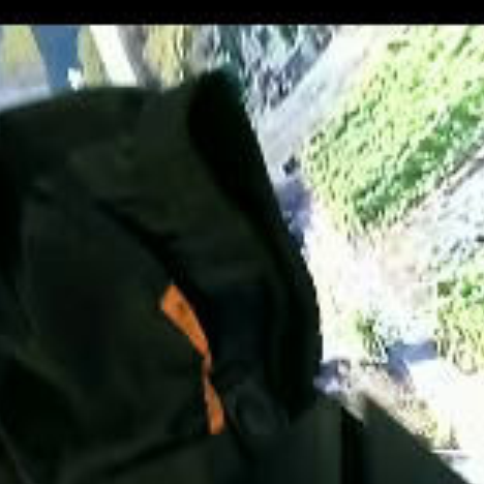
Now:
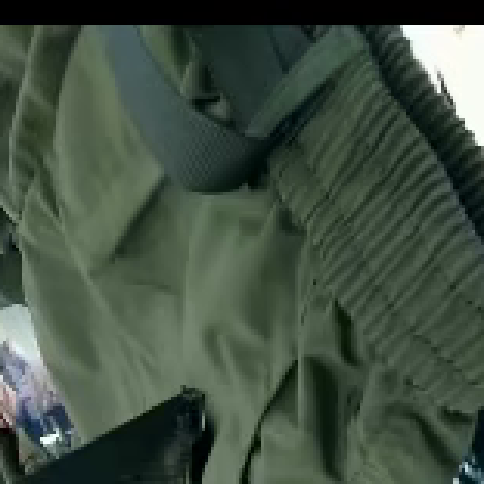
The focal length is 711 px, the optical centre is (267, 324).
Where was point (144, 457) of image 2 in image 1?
on the gripper
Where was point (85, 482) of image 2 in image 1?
on the gripper
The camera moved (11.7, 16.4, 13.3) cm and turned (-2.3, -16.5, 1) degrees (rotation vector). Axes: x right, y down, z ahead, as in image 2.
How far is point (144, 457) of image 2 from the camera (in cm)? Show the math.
Same point in image 1: it moves with the camera, so can't triangulate
Estimated depth ≈ 13.1 cm
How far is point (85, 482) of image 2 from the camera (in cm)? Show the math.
Same point in image 1: it moves with the camera, so can't triangulate
Estimated depth ≈ 11.7 cm
